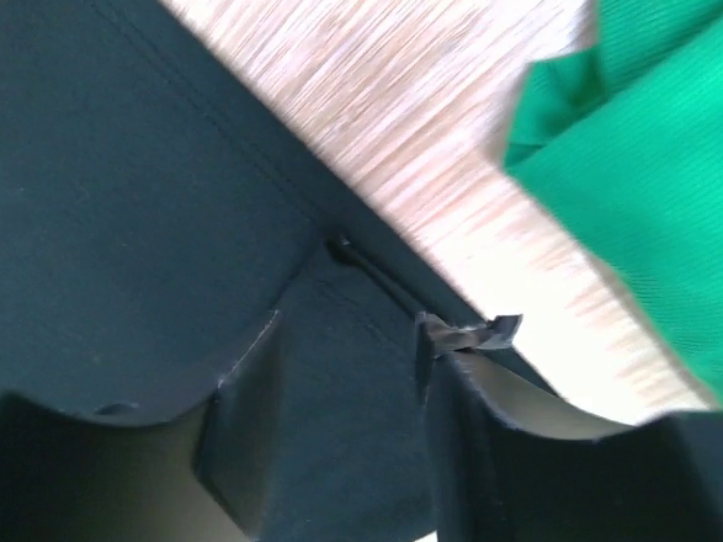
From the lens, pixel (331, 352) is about 8 in away.
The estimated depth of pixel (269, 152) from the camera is 7 in.
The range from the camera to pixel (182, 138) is 8 in.
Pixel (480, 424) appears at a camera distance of 3 in.
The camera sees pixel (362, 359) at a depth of 8 in.
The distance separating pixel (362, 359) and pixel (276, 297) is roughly 2 in.
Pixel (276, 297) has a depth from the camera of 8 in.
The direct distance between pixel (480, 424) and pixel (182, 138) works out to 7 in.
